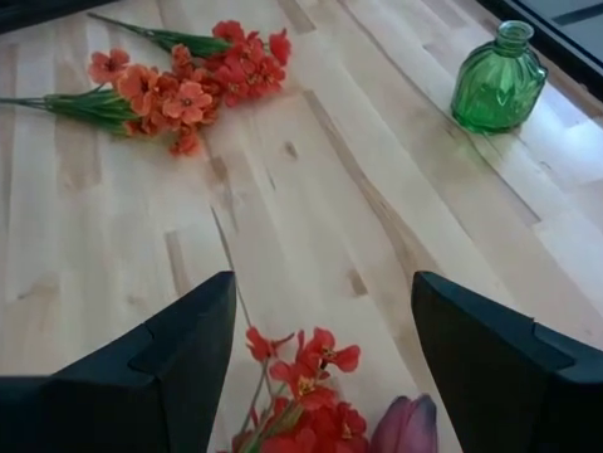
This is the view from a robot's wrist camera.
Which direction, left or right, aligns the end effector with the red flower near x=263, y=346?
Left.
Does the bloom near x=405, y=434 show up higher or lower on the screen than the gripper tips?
Lower.
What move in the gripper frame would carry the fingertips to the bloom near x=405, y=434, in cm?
4.8 centimeters right, then 12.5 centimeters down, then 6.5 centimeters forward.
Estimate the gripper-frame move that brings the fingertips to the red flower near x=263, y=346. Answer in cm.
3.2 centimeters left, then 11.7 centimeters down, then 12.8 centimeters forward.
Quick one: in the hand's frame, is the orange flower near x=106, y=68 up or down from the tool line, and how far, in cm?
5.7 centimeters up.
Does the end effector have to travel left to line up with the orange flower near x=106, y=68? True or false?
True.
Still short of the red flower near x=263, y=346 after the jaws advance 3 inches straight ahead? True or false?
True.
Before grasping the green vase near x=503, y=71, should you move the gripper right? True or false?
True.
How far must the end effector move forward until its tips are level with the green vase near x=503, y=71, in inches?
9.8 inches.
